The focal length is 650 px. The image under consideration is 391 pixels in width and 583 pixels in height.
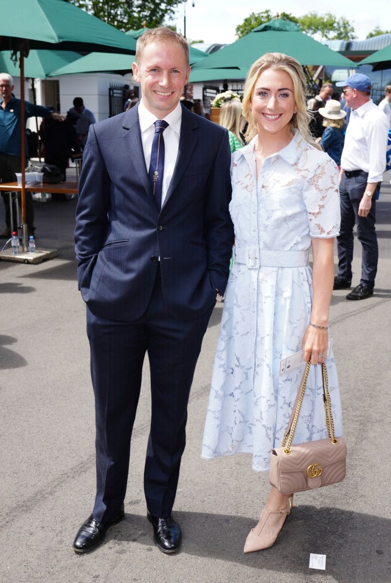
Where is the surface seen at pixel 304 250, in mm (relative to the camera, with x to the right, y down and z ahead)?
(465, -175, 2760)

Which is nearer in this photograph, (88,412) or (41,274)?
(88,412)

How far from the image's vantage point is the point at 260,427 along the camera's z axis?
2.81 metres

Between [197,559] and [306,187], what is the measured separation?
165 cm

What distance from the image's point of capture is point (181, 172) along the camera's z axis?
2.54 m

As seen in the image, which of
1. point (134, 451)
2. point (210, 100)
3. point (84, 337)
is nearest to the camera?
point (134, 451)

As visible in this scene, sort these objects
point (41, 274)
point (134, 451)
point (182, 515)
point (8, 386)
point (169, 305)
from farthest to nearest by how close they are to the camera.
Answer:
1. point (41, 274)
2. point (8, 386)
3. point (134, 451)
4. point (182, 515)
5. point (169, 305)

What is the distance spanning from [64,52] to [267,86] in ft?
44.9

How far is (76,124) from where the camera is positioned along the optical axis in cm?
1445

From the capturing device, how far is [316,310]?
269cm

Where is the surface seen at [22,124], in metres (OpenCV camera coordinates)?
(-2.28, -2.21, 8.53)

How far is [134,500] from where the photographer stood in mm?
3229

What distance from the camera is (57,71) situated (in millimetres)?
12969

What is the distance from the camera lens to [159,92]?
249 centimetres

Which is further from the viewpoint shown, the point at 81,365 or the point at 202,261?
the point at 81,365

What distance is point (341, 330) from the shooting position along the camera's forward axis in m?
5.93

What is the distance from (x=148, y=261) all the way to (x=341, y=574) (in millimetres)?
1550

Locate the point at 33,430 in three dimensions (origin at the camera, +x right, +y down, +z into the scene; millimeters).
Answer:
(-988, 849, 3949)

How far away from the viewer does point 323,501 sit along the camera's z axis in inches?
129

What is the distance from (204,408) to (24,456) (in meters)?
1.25

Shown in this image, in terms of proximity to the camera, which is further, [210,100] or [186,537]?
[210,100]

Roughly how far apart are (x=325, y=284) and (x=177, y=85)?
3.27 feet

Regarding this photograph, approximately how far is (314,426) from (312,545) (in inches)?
21.1
